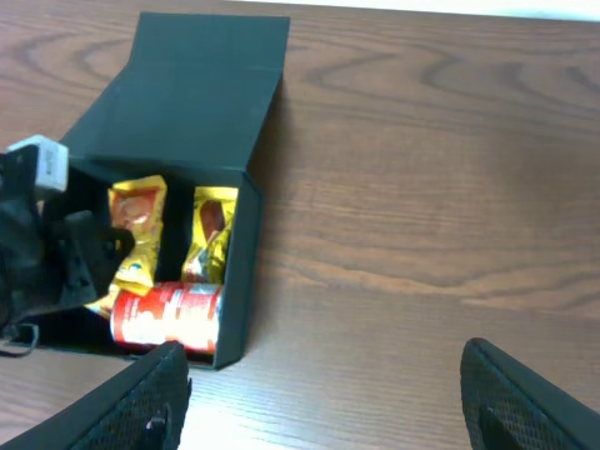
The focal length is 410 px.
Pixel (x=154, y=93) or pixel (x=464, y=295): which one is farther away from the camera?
Pixel (x=154, y=93).
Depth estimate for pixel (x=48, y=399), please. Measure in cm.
Roughly 43.9 centimeters.
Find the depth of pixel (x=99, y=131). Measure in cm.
Roughly 43.0 centimeters.
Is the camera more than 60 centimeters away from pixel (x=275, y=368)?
No.
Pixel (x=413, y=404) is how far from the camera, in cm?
Roughly 39.4 centimeters.
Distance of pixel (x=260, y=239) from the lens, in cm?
Roughly 45.0 centimeters.
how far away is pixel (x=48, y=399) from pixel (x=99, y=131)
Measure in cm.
Roughly 28.8 centimeters.
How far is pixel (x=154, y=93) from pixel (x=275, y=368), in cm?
Roughly 33.5 centimeters.
